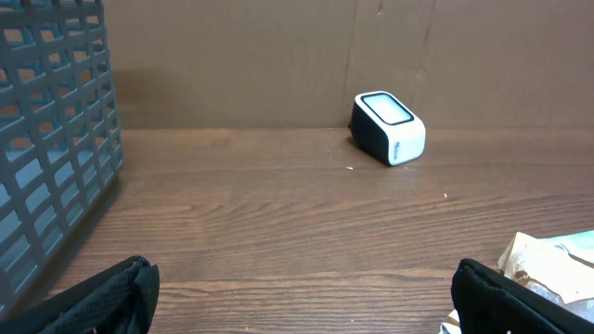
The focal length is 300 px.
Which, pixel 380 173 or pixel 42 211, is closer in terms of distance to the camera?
pixel 42 211

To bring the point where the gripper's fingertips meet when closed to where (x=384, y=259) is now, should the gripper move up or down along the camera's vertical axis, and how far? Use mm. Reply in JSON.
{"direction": "down", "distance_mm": 64}

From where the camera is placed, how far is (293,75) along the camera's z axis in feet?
1.883

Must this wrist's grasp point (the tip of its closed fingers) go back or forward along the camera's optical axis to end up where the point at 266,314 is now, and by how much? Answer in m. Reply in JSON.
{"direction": "forward", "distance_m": 0.167}

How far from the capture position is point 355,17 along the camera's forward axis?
531mm

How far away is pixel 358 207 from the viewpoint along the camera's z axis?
0.398 meters

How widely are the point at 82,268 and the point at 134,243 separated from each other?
50 mm

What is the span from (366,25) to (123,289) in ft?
1.863

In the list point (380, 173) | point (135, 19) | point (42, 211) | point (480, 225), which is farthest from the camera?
point (135, 19)

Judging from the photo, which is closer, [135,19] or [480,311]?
[480,311]

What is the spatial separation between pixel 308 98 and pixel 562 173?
0.456 m

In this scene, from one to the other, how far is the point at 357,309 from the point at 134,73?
0.544 m

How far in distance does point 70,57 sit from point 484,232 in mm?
472

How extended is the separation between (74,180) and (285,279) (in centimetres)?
22.2

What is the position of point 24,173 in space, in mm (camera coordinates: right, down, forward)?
(-205, 4, 223)

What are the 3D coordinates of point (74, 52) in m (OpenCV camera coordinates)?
(-0.218, -0.113, 0.291)

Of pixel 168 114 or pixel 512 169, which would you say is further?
pixel 168 114

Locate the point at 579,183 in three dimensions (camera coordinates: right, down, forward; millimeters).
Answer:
(442, 24, 469)

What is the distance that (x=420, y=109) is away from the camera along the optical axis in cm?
62.7

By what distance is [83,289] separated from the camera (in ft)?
0.232

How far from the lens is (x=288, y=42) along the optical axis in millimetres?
544

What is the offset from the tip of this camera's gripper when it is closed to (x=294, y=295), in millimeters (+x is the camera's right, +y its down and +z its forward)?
(-2, 85, 185)

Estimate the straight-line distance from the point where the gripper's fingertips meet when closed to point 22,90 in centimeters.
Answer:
24.6

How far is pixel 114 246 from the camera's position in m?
0.323

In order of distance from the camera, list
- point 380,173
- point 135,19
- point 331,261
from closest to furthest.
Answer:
point 331,261
point 380,173
point 135,19

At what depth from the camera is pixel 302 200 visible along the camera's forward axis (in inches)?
15.99

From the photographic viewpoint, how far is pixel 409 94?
609 mm
